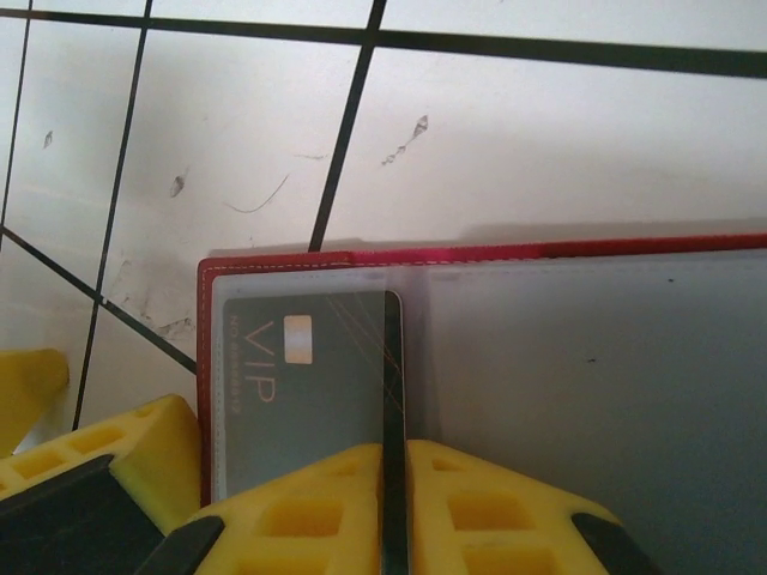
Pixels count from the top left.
aim check on the VIP card located at (300, 395), tolerance 0.01 meters
Format: JSON
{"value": false}
how far in front of the tool tip is the black card located at (392, 359), along the approach
[metres] Format: JSON
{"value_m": 0.014}
how far is the VIP card located at (300, 395) in front of gripper along the direction its pointing
[metres] Format: JSON
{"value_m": 0.020}
Give the horizontal offset in the image from the fingertips to the open red wallet located at (575, 359). [metres] Format: JSON Count right as positive.
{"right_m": 0.032}
camera view, up or down, to get the fingers pointed at the open red wallet located at (575, 359)
Format: JSON
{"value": "up"}
